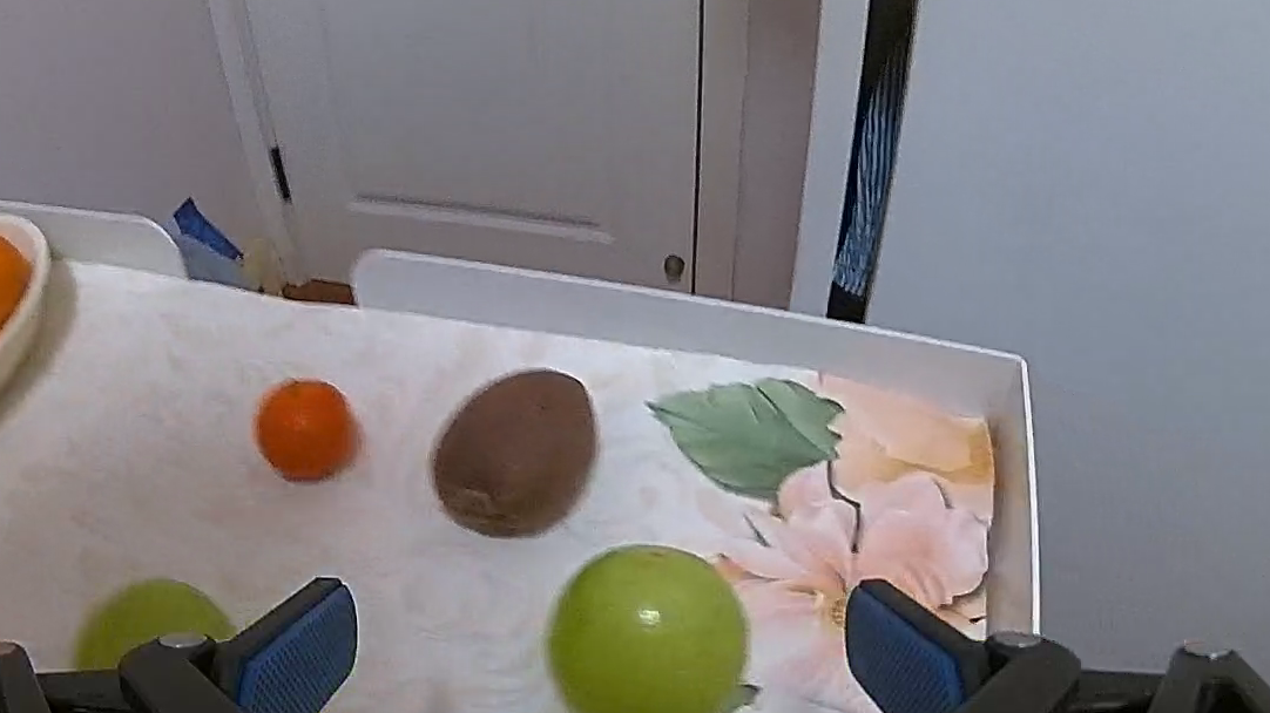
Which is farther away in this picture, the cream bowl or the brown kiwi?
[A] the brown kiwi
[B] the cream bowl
[B] the cream bowl

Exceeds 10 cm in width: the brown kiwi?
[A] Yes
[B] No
[B] No

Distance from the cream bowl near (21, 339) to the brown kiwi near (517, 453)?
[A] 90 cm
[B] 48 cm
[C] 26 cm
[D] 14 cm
[C] 26 cm

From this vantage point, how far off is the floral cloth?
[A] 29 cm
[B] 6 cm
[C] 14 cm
[A] 29 cm

